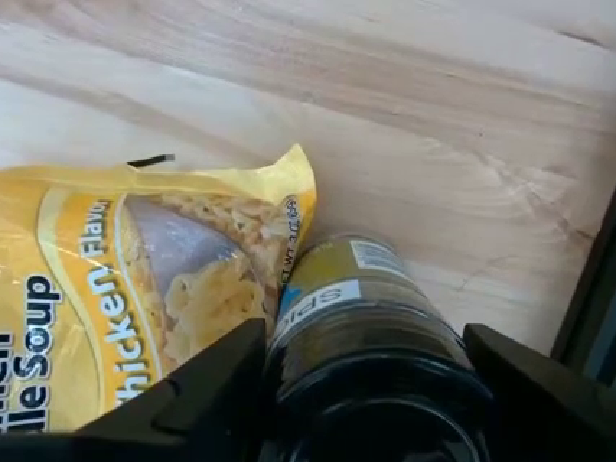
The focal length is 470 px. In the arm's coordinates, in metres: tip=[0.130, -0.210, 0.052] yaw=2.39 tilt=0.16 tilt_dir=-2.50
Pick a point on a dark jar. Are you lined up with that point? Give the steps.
Dark jar: at (367, 368)
Going straight down, the gripper lands at: (368, 341)
Gap right in the picture ≈ -0.005 m
Gap up in the picture ≈ 0.010 m, after correcting for the viewing angle (in raw pixels, the point is below the landing spot)
Picture right, in the arm's axes = (cos(yaw), sin(yaw)) = (cos(2.39), sin(2.39)) = (-0.731, 0.683)
Picture up, in the arm's axes = (-sin(yaw), cos(yaw)) = (-0.683, -0.731)
Move = gap right × picture right + gap up × picture up = -0.005 × (-0.731, 0.683) + 0.010 × (-0.683, -0.731) = (-0.003, -0.011) m
Target = tip + move = (0.130, -0.210) + (-0.003, -0.011) = (0.127, -0.221) m
Length of the move = √((-0.003)² + (-0.011)²) = 0.011 m
Lined up (within 0.02 m)? 0.011 < 0.02, so yes
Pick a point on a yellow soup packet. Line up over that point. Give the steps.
Yellow soup packet: at (78, 311)
Going straight down, the gripper lands at: (368, 341)
Gap right in the picture ≈ -0.077 m
Gap up in the picture ≈ 0.000 m
Picture right, in the arm's axes = (cos(yaw), sin(yaw)) = (cos(2.39), sin(2.39)) = (-0.731, 0.683)
Picture up, in the arm's axes = (-sin(yaw), cos(yaw)) = (-0.683, -0.731)
Move = gap right × picture right + gap up × picture up = -0.077 × (-0.731, 0.683) + 0.000 × (-0.683, -0.731) = (0.056, -0.053) m
Target = tip + move = (0.130, -0.210) + (0.056, -0.053) = (0.186, -0.263) m
Length of the move = √(0.056² + (-0.053)²) = 0.077 m
Lined up before the move (within 0.02 m)? 0.077 ≥ 0.02, so no
